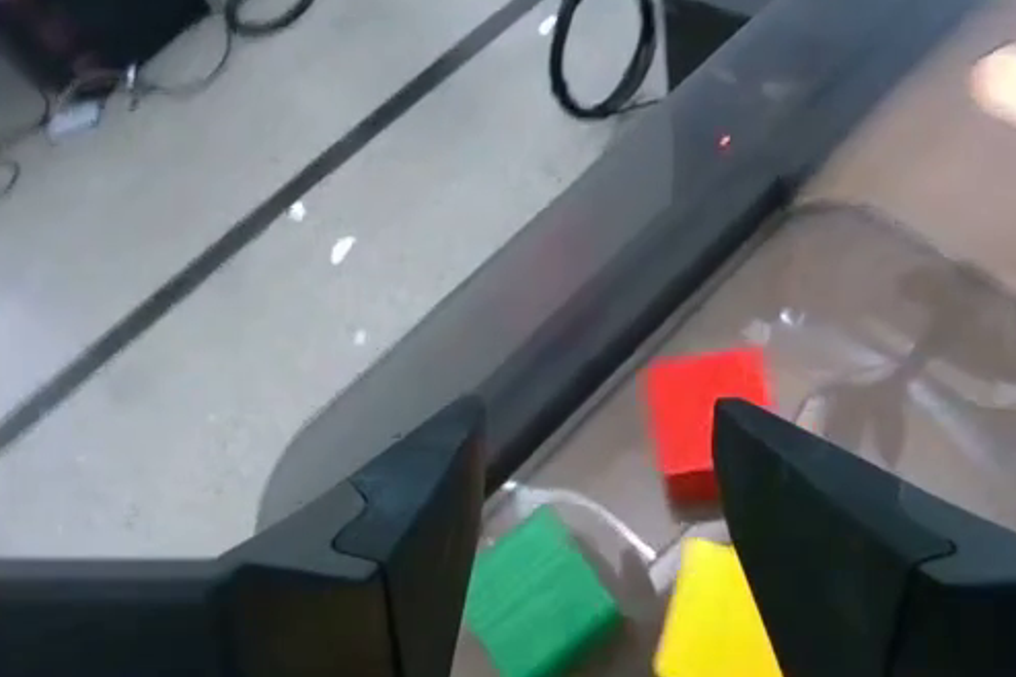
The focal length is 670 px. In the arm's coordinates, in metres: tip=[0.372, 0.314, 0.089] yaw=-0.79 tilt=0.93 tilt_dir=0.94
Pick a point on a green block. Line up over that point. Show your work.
Green block: pixel (537, 583)
Where the gripper would land: (640, 557)
Gap right in the image ≈ -0.022 m
Gap up in the image ≈ -0.012 m
Image right, in the arm's axes = (cos(yaw), sin(yaw)) = (cos(-0.79), sin(-0.79)) = (0.704, -0.710)
Image up, in the arm's axes = (-sin(yaw), cos(yaw)) = (0.710, 0.704)
Move = gap right × image right + gap up × image up = -0.022 × (0.704, -0.710) + (-0.012) × (0.710, 0.704) = (-0.024, 0.007) m
New position = tip + move = (0.372, 0.314) + (-0.024, 0.007) = (0.348, 0.321) m
Distance to move = √((-0.024)² + 0.007²) = 0.025 m
Lined up to begin with (within 0.02 m)? 0.025 ≥ 0.02, so no
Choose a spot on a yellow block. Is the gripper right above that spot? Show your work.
Yellow block: pixel (716, 614)
Where the gripper would land: (640, 557)
Gap right in the image ≈ 0.017 m
Gap up in the image ≈ -0.020 m
Image right, in the arm's axes = (cos(yaw), sin(yaw)) = (cos(-0.79), sin(-0.79)) = (0.704, -0.710)
Image up, in the arm's axes = (-sin(yaw), cos(yaw)) = (0.710, 0.704)
Move = gap right × image right + gap up × image up = 0.017 × (0.704, -0.710) + (-0.020) × (0.710, 0.704) = (-0.002, -0.026) m
New position = tip + move = (0.372, 0.314) + (-0.002, -0.026) = (0.370, 0.288) m
Distance to move = √((-0.002)² + (-0.026)²) = 0.026 m
Lined up (within 0.02 m)? 0.026 ≥ 0.02, so no
